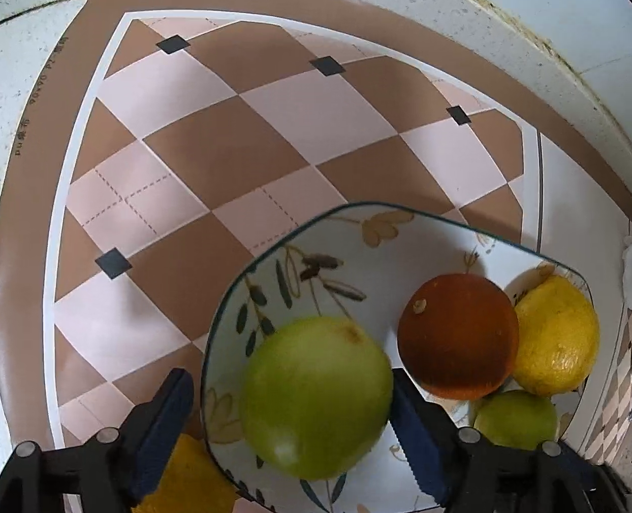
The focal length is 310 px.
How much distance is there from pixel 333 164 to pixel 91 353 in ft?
0.503

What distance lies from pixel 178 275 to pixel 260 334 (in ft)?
0.153

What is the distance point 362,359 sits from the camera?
10.1 cm

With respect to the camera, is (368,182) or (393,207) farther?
(368,182)

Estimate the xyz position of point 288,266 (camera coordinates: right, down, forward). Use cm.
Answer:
(-1.0, 0.4, 11.9)

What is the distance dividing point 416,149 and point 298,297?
102 mm

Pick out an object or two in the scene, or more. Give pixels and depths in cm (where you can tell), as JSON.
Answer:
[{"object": "white floral bowl", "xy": [333, 258], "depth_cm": 13.0}, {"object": "yellow lemon", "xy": [555, 334]}, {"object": "green apple", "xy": [316, 397], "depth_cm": 9.3}]

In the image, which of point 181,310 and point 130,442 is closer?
point 130,442

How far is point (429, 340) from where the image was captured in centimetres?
11.6

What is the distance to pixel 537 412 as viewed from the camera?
12.2 cm

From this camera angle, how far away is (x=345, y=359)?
99 mm

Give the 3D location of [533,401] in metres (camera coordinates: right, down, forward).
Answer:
(0.124, 0.075, 0.128)

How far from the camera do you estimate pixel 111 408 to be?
12.1cm

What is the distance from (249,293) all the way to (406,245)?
0.071 meters

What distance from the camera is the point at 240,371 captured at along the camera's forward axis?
118 millimetres

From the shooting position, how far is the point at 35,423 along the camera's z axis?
107 millimetres

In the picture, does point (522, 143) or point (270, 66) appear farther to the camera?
point (522, 143)

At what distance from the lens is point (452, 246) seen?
0.136 m
